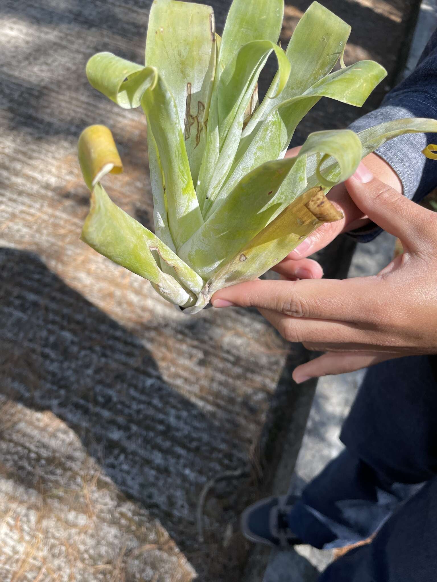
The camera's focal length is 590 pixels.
Operator: From where this photo was taken, how far away is the blue sneaker? No need to be exact.
Robot: Approximately 34 inches
